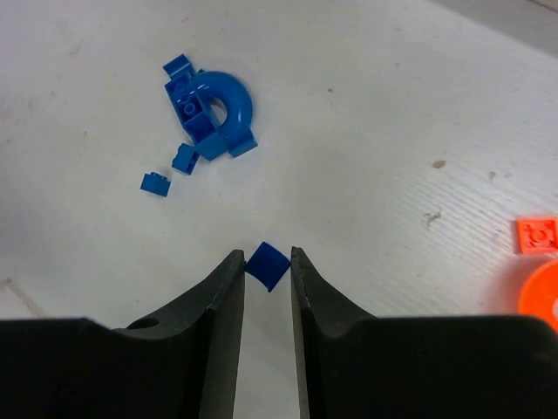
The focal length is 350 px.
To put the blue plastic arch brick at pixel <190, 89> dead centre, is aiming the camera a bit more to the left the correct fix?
yes
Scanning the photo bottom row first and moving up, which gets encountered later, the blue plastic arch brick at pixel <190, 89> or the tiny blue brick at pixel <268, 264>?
the blue plastic arch brick
